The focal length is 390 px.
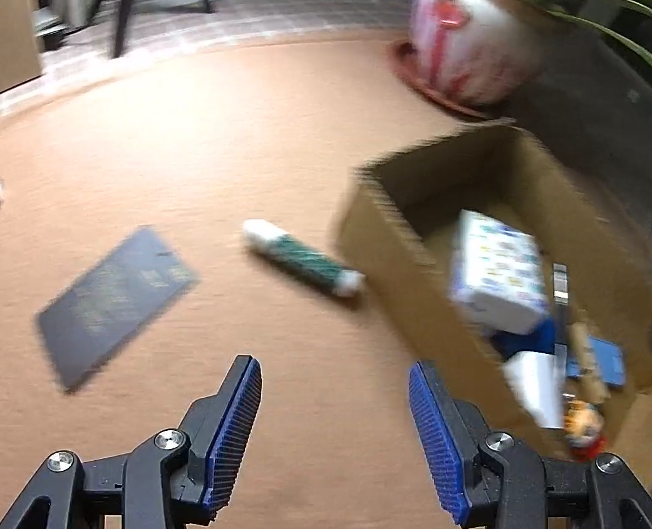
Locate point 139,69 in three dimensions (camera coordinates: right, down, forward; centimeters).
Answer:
(-17.5, -18.1, 29.6)

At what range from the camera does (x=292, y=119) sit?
0.299 meters

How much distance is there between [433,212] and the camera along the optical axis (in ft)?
0.894

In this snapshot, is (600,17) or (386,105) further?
(600,17)

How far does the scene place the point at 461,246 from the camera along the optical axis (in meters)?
0.238

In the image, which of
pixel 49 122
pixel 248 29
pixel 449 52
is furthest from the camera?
pixel 248 29

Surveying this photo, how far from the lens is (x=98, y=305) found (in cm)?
18.8

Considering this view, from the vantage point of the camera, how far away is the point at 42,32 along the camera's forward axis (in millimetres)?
300

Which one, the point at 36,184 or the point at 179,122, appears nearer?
the point at 36,184

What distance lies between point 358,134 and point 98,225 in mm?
212

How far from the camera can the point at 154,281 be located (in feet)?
0.671

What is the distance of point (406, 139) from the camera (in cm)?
32.1

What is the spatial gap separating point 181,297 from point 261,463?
0.326 ft

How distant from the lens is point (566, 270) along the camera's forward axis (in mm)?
271

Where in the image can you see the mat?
[208, 139]

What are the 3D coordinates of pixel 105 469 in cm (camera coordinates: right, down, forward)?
(-5.0, 4.6, 6.8)

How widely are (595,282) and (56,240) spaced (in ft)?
1.276

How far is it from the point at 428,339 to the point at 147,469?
16.0cm
